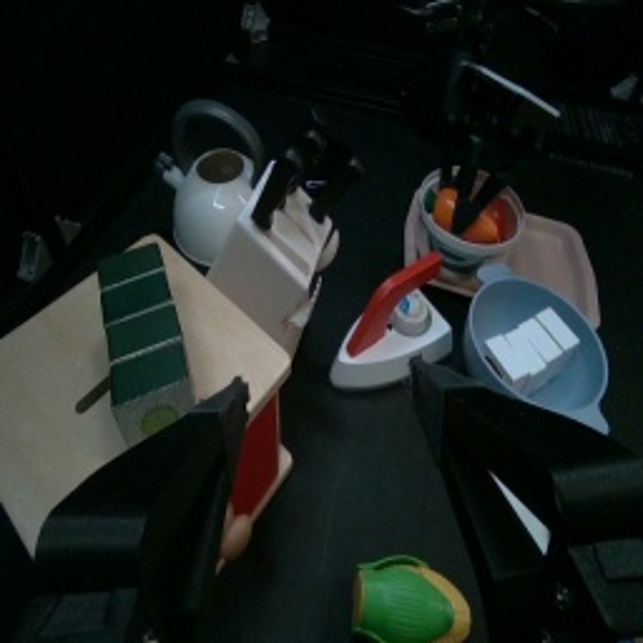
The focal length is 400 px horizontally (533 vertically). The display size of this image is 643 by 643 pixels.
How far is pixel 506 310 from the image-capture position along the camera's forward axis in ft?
1.512

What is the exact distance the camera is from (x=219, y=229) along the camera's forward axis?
50.6 cm

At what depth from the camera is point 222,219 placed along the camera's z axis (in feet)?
1.657

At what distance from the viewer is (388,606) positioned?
0.885 ft

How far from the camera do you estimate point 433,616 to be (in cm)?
26.8
